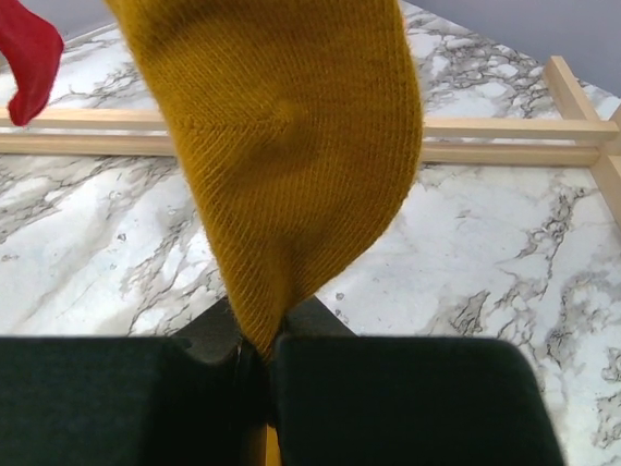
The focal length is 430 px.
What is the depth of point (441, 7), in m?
0.553
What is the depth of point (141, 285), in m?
0.294
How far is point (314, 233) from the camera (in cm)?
8.5
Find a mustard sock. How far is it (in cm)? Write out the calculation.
Pixel: (269, 49)
Opposite edges: (177, 147), (406, 46)
Apparent size = sqrt((406 - 177)**2 + (147 - 46)**2) = 250 px
Real size ~ 4.2 cm
Distance from the camera = focal length * real size / apparent size = 430 * 4.2 / 250 = 7.2 cm
